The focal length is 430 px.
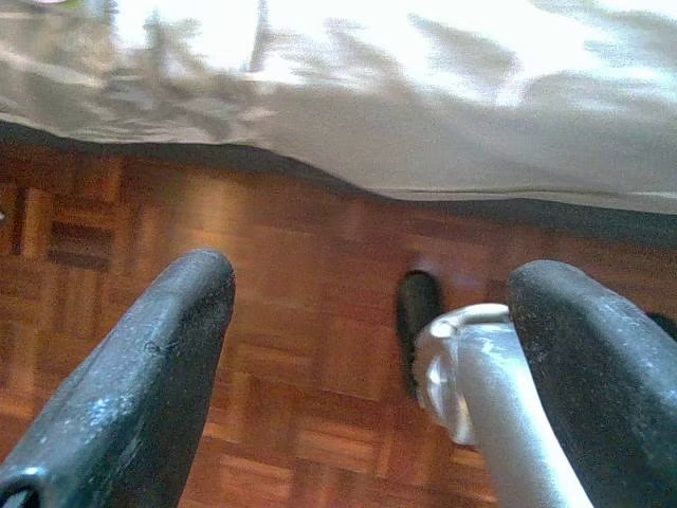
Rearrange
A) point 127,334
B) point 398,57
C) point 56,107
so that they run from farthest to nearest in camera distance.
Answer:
point 56,107 > point 398,57 > point 127,334

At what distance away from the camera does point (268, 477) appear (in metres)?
0.730

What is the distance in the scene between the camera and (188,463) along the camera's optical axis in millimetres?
74

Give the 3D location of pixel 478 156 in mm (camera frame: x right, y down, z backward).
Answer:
(94, -67, -289)

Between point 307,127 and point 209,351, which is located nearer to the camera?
point 209,351

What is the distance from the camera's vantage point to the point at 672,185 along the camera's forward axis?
0.926 ft

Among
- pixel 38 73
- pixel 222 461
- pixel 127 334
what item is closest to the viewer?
pixel 127 334

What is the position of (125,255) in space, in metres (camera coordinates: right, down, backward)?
(-0.367, 0.002, -0.721)

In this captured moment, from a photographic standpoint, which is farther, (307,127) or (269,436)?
(269,436)

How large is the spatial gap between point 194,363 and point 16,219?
865 millimetres

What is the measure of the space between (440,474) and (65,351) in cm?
68.4

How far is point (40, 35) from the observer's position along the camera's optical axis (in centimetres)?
27.1

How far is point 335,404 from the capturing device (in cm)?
70.3

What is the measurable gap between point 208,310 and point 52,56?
0.296 metres

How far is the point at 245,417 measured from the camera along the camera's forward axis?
72.1 centimetres

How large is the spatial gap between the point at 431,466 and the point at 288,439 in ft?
0.790

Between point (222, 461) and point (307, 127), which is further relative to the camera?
point (222, 461)

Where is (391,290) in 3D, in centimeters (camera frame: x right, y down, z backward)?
(8.0, 5.7, -67.1)

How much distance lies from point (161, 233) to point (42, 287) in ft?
0.814

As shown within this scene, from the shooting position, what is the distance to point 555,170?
11.43 inches

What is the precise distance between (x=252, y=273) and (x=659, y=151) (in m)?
0.562

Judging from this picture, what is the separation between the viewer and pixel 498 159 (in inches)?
11.37

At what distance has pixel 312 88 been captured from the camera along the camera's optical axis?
10.40 inches
